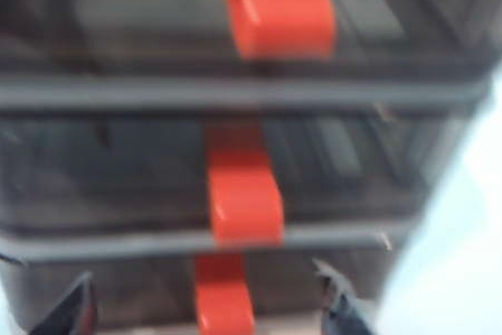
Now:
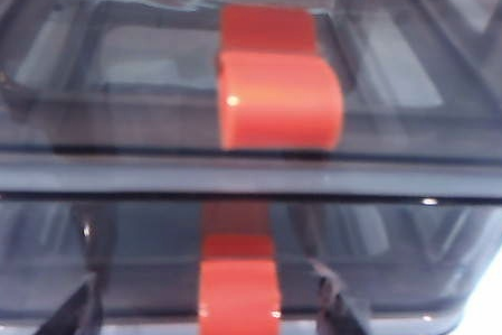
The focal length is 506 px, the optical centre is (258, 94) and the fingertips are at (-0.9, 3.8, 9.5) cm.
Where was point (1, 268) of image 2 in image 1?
[26, 186]
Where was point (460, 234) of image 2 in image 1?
[419, 149]
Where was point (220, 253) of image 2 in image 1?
[224, 163]
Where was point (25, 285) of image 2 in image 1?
[47, 201]
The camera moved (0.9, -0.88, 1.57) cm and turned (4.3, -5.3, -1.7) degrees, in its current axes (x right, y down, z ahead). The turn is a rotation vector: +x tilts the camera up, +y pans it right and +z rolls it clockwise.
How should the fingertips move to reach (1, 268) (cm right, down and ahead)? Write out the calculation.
Match in image 1: (26, 186)
Lens distortion: small
With the camera's turn undone = (26, 186) rotated by (-4.3, 5.3, 1.7) degrees = (74, 215)
Disparity in x = 74 - 1 = 73 px
Pixels from centre = 74 - 258 = -184 px
Depth = (focal length * move right - pixels from centre * move ahead) / disparity = (506 * 0.9 - (-184) * 1.57) / 73 = (455.4 - (-288.88)) / 73 = 744.28 / 73 = 10.2 cm
Right of the camera = (x - centre x) * depth / focal length = (1 - 258) * 10.2 / 506 = -5.2 cm
Down from the camera = (y - centre y) * depth / focal length = (268 - 94) * 10.2 / 506 = 3.5 cm
From the fingertips = (right, down, depth) - fingertips = (-5.2, 3.5, 10.2) - (-0.9, 3.8, 9.5) = (-4.3, -0.3, 0.7) cm
Is that point where the fingertips would close? maybe
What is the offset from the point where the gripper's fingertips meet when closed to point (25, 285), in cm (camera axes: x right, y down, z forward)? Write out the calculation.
Match in image 1: (47, 201)
Lens distortion: small
With the camera's turn undone = (47, 201) rotated by (-4.3, 5.3, 1.7) degrees = (93, 231)
Disparity in x = 93 - 25 = 68 px
Pixels from centre = 93 - 258 = -165 px
Depth = (focal length * move right - pixels from centre * move ahead) / disparity = (506 * 0.9 - (-165) * 1.57) / 68 = (455.4 - (-259.05)) / 68 = 714.45 / 68 = 10.5 cm
Right of the camera = (x - centre x) * depth / focal length = (25 - 258) * 10.5 / 506 = -4.8 cm
Down from the camera = (y - centre y) * depth / focal length = (285 - 94) * 10.5 / 506 = 4.0 cm
From the fingertips = (right, down, depth) - fingertips = (-4.8, 4.0, 10.5) - (-0.9, 3.8, 9.5) = (-3.9, 0.2, 1.0) cm
Is that point where the fingertips would close? maybe
